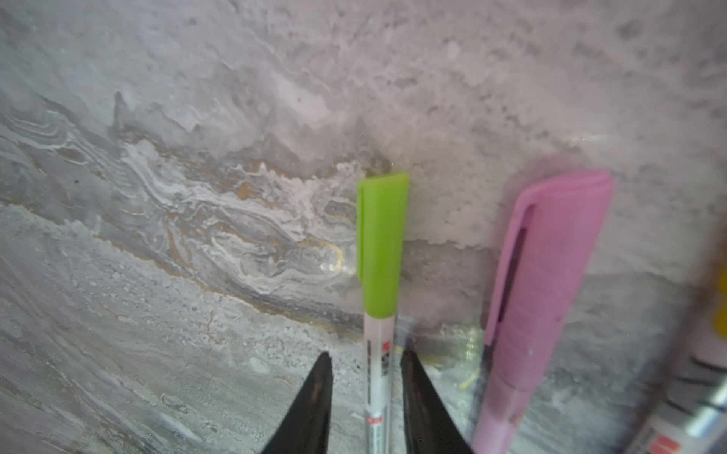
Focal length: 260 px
**Give the fingertip-relative position of the green-capped pen near [382, 230], gripper frame. Roughly is fine.**
right 0.01 m, then up 0.06 m, then back 0.00 m

**How long is a straight line from the fingertips to the pink cap near [561, 209]? Roughly is fine.**
about 0.08 m

